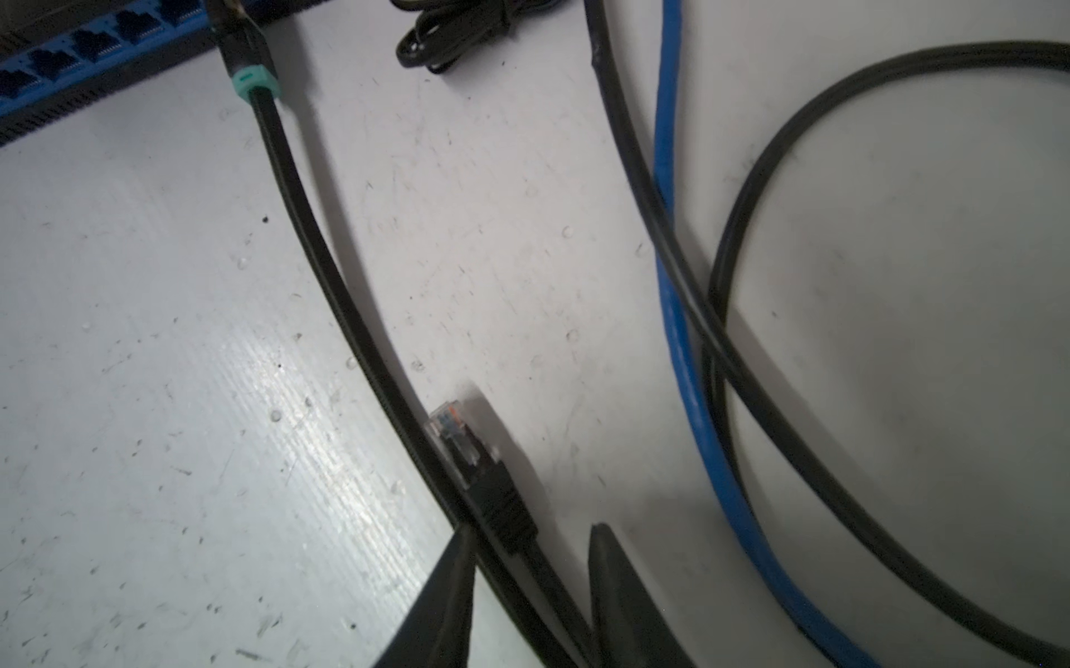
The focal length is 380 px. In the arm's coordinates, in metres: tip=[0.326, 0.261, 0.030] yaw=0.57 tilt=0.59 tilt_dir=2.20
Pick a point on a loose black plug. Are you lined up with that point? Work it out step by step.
Loose black plug: at (463, 446)
Spot straight below the gripper: (530, 518)
Offset right in the picture ≈ -0.019 m
Offset up in the picture ≈ 0.020 m
Picture right, in the arm's axes = (cos(yaw), sin(yaw)) = (cos(0.57), sin(0.57)) = (0.842, 0.540)
Picture up, in the arm's axes = (-sin(yaw), cos(yaw)) = (-0.540, 0.842)
Move = offset right × picture right + offset up × picture up = -0.019 × (0.842, 0.540) + 0.020 × (-0.540, 0.842) = (-0.027, 0.007) m
Goal = tip + move = (0.326, 0.261) + (-0.027, 0.007) = (0.299, 0.268) m
Length of the move = √((-0.027)² + 0.007²) = 0.028 m
Lined up (within 0.02 m)? 0.028 ≥ 0.02, so no
